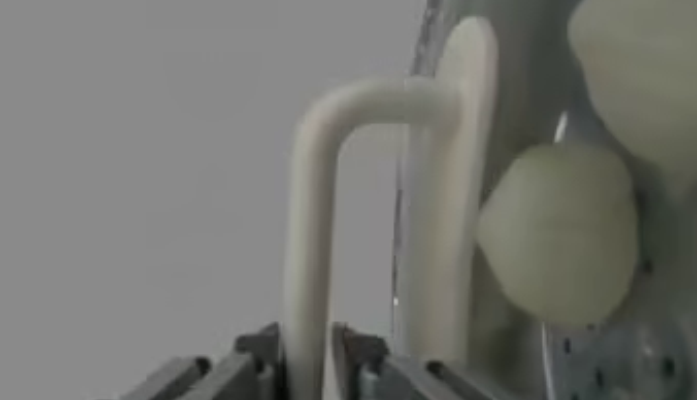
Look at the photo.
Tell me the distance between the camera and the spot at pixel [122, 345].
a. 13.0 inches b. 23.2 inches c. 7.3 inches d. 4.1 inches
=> b
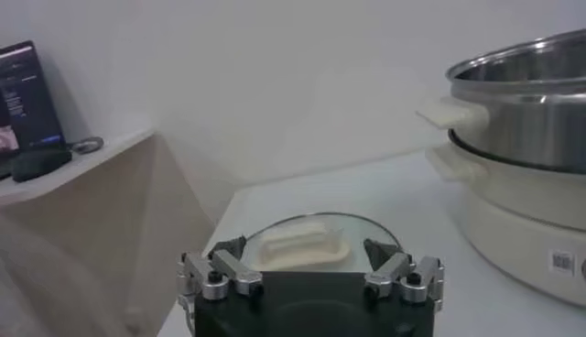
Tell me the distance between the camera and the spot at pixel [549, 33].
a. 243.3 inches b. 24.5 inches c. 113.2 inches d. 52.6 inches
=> b
